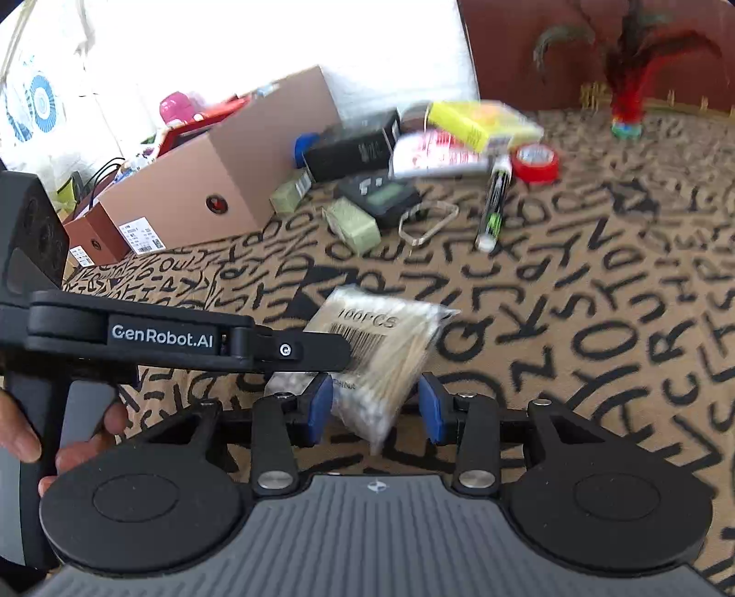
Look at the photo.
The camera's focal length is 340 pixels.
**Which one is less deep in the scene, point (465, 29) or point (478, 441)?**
Point (478, 441)

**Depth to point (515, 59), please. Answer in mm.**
371 millimetres

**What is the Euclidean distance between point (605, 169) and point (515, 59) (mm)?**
238 millimetres

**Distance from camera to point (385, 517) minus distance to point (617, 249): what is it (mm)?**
-152 millimetres

